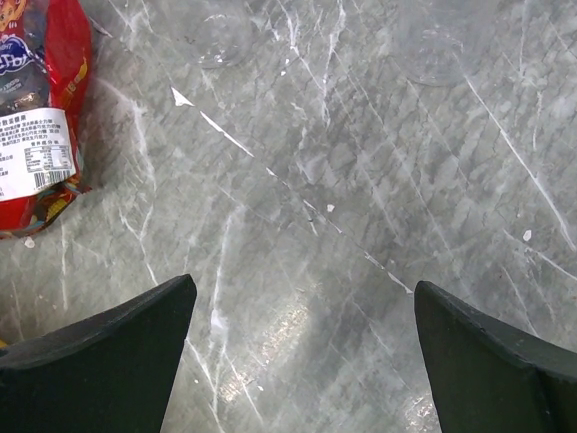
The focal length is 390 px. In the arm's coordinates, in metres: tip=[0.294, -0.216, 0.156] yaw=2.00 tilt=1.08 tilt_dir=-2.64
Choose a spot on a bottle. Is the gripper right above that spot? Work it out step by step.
Bottle: at (443, 34)
Where the gripper would land: (337, 303)
Offset right in the image ≈ 0.086 m
Offset up in the image ≈ 0.210 m
Image right, in the arm's axes = (cos(yaw), sin(yaw)) = (cos(2.00), sin(2.00)) = (-0.416, 0.909)
Image up, in the arm's axes = (-sin(yaw), cos(yaw)) = (-0.909, -0.416)
Move = offset right × image right + offset up × image up = 0.086 × (-0.416, 0.909) + 0.210 × (-0.909, -0.416) = (-0.227, -0.009) m
Goal = tip + move = (0.294, -0.216) + (-0.227, -0.009) = (0.067, -0.225) m
Length of the move = √((-0.227)² + (-0.009)²) = 0.227 m
Lined up (within 0.02 m)? 0.227 ≥ 0.02, so no
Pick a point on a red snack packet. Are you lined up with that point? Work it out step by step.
Red snack packet: at (45, 33)
Where the gripper would land: (337, 303)
Offset right in the image ≈ -0.208 m
Offset up in the image ≈ 0.193 m
Image right, in the arm's axes = (cos(yaw), sin(yaw)) = (cos(2.00), sin(2.00)) = (-0.416, 0.909)
Image up, in the arm's axes = (-sin(yaw), cos(yaw)) = (-0.909, -0.416)
Move = offset right × image right + offset up × image up = -0.208 × (-0.416, 0.909) + 0.193 × (-0.909, -0.416) = (-0.089, -0.269) m
Goal = tip + move = (0.294, -0.216) + (-0.089, -0.269) = (0.205, -0.485) m
Length of the move = √((-0.089)² + (-0.269)²) = 0.283 m
Lined up (within 0.02 m)? 0.283 ≥ 0.02, so no
